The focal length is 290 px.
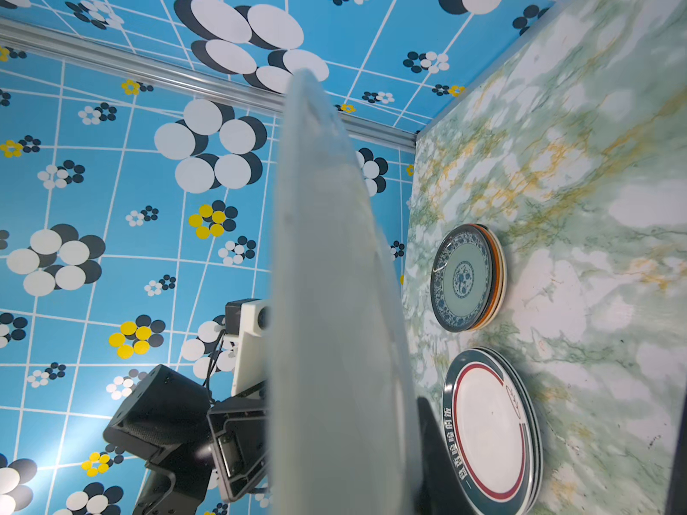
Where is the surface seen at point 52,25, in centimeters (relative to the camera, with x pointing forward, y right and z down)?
(62.8, -54.1, -40.9)

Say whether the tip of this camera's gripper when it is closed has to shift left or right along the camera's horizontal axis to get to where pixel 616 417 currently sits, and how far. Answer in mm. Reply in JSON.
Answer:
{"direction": "right", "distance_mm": 217}

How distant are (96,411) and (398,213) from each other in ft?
2.55

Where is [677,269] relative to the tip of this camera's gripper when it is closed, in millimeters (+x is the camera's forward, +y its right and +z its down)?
(89, 239, -40)

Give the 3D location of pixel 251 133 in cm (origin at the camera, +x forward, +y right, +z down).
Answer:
(72.3, -21.1, -27.8)

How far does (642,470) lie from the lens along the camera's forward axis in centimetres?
19.5

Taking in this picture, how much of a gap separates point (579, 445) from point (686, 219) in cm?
20.5

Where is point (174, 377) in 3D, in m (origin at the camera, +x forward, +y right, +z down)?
(0.322, -0.166, 0.113)

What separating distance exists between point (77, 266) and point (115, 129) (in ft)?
0.90

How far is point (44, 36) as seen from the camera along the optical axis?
2.098 feet

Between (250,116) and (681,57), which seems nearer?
(681,57)

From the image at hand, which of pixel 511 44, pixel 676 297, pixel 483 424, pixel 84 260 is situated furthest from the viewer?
pixel 84 260

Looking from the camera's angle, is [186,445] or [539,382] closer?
[539,382]

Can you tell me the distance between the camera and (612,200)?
233 millimetres

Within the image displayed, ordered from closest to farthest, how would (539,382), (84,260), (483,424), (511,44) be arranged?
1. (539,382)
2. (483,424)
3. (511,44)
4. (84,260)

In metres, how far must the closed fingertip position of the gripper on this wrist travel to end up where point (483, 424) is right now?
0.36

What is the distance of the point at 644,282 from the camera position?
20.3cm

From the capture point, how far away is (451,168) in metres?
0.52

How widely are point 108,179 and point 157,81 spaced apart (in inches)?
8.72

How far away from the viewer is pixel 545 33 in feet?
1.08

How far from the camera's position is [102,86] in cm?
67.4

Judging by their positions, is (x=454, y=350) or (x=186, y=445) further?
(x=454, y=350)

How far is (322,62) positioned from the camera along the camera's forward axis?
0.56 meters

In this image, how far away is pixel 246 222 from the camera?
72.6 cm

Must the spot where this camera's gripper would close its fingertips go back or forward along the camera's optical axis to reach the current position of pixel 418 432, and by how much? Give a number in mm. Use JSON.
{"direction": "back", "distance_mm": 28}

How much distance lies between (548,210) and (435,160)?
322mm

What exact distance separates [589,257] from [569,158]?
106mm
